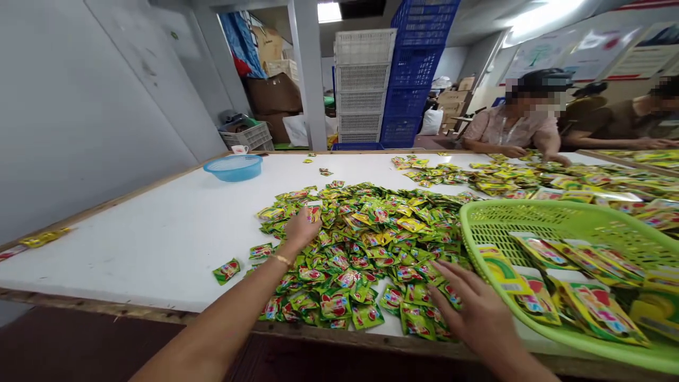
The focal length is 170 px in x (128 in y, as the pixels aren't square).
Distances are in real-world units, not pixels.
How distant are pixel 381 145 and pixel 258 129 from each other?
1573mm

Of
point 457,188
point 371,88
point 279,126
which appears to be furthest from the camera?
point 279,126

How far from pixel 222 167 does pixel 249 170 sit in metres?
0.126

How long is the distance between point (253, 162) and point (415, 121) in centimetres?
214.0

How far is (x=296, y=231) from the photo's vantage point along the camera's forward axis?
1.236ft

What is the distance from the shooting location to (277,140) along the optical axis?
8.116 feet

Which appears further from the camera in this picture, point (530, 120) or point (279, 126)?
point (279, 126)

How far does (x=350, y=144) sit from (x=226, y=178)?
1867 millimetres

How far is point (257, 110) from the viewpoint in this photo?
2205mm

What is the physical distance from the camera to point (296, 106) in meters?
2.126

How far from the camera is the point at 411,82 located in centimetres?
171.1

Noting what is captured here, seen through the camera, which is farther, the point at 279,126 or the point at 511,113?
the point at 279,126

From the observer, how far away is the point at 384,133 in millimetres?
2236

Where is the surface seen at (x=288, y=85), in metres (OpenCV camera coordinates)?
(-0.545, -1.707, 2.014)

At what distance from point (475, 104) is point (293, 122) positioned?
323.4 centimetres

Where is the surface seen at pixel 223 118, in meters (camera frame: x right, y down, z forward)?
(-1.248, -1.104, 1.882)

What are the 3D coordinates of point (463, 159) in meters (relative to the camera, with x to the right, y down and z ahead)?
(0.780, -0.254, 1.003)

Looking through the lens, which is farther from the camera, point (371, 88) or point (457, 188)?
point (371, 88)

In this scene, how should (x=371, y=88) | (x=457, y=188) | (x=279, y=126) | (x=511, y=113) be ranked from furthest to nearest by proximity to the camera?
(x=279, y=126)
(x=371, y=88)
(x=511, y=113)
(x=457, y=188)

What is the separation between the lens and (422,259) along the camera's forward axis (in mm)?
390

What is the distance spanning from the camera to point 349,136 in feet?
7.409

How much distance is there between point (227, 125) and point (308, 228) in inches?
81.31

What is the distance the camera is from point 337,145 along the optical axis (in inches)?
93.89
